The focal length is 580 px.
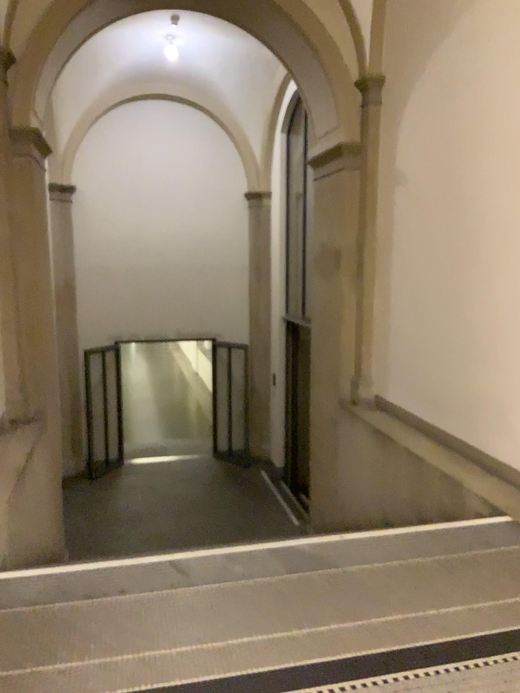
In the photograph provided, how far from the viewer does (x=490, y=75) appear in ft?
12.7

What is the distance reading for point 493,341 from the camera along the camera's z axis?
12.9 feet

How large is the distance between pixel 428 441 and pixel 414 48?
10.8 ft

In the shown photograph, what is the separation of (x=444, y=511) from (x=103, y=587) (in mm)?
2529

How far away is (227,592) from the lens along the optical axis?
8.44 ft

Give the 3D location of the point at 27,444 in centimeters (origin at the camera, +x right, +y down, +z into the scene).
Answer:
(-175, 74, 436)

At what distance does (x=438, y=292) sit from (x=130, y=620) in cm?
331

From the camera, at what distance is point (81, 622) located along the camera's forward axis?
2.38 meters

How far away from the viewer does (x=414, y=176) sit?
4938mm

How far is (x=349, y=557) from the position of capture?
114 inches

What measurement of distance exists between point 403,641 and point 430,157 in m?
3.67

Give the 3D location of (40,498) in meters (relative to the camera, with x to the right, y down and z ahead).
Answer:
(-1.57, 1.09, 4.14)

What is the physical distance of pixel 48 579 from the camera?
105 inches

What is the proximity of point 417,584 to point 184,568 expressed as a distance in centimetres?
108

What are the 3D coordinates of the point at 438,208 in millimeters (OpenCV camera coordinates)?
(1390, -1065, 4559)

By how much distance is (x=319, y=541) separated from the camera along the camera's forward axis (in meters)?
3.04

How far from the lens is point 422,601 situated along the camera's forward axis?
8.30 ft
